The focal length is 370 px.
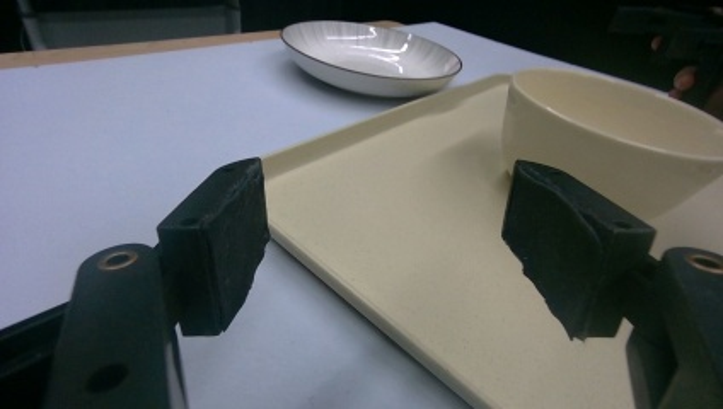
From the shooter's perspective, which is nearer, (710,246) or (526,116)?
(526,116)

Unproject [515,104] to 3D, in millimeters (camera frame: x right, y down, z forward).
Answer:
(89, -58, 213)

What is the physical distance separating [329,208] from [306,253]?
4.5cm

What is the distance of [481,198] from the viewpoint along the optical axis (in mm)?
230

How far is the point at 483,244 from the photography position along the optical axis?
195 millimetres

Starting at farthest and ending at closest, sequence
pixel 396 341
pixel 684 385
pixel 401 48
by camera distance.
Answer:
pixel 401 48 → pixel 396 341 → pixel 684 385

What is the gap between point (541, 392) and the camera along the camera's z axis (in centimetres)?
13.3

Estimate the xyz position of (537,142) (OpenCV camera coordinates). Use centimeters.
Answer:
(9.7, -3.4, 20.3)

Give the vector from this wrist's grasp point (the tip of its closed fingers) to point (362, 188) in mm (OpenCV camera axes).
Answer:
(-4, -5, 111)

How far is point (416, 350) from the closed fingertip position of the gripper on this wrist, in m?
0.06

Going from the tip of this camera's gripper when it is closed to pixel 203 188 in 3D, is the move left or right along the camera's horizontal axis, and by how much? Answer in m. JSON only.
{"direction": "left", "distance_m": 0.041}

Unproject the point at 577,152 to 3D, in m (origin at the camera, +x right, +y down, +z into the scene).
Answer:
(0.109, -0.026, 0.186)

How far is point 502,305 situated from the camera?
16.3 cm

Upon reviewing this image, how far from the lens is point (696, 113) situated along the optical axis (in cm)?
22.2

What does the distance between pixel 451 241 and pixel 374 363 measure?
8.2 centimetres

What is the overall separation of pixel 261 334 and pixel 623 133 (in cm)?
26.6

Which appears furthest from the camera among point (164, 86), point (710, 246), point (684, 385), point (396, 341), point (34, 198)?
point (164, 86)

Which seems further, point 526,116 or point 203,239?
point 526,116

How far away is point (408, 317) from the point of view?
0.493 ft

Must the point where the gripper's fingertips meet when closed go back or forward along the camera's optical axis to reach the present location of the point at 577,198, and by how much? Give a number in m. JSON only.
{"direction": "back", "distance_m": 0.025}

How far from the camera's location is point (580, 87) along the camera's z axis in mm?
260

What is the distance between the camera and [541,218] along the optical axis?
0.300 feet

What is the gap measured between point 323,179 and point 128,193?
3.99 inches

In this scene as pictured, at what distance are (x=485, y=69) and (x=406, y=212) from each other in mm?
360

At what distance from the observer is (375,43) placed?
434 millimetres

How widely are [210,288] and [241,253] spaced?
15mm

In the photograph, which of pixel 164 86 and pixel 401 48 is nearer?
pixel 164 86
